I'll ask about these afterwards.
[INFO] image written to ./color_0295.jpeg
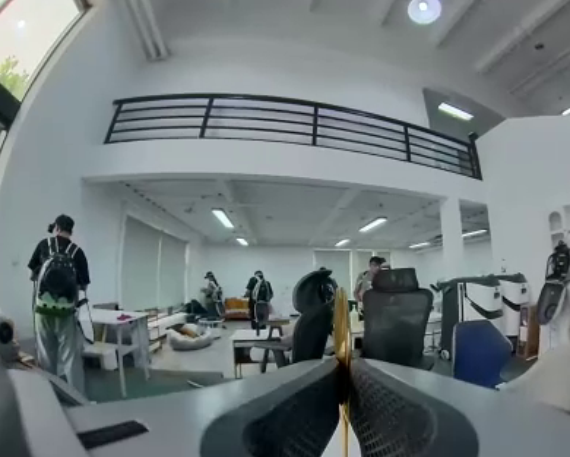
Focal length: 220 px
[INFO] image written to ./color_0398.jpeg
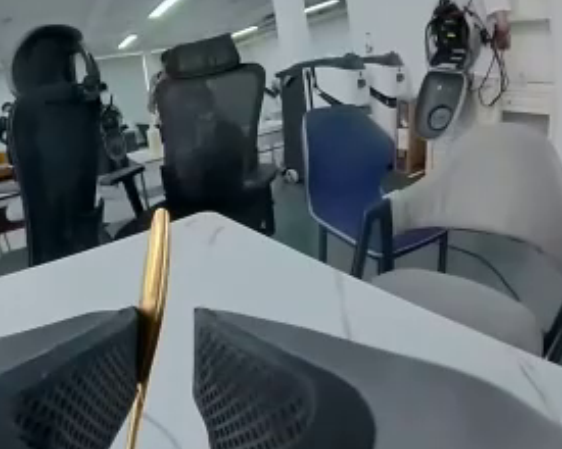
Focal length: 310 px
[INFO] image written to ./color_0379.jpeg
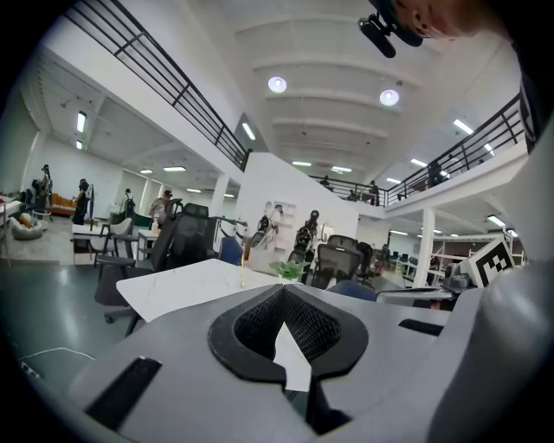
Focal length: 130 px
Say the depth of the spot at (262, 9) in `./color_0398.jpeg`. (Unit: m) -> Roughly 4.7 m.
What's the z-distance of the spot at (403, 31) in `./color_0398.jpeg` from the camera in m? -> 2.7 m from the camera.
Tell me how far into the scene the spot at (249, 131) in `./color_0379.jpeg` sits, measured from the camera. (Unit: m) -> Depth: 4.8 m.
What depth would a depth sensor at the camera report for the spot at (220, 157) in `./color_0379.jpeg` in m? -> It's roughly 3.1 m from the lens.
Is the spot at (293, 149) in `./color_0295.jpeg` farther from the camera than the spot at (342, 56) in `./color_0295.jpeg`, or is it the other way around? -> The spot at (342, 56) in `./color_0295.jpeg` lies farther out.
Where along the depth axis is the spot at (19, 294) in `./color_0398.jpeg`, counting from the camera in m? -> 0.3 m or so.
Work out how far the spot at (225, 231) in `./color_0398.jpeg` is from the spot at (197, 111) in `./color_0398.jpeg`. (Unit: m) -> I get 1.0 m.
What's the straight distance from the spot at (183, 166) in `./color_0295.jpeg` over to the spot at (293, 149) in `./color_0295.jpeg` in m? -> ~1.3 m
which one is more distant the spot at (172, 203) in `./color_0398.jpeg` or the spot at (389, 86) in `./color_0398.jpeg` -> The more distant is the spot at (389, 86) in `./color_0398.jpeg`.
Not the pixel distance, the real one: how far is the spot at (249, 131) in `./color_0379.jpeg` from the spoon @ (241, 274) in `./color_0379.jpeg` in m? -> roughly 5.9 m
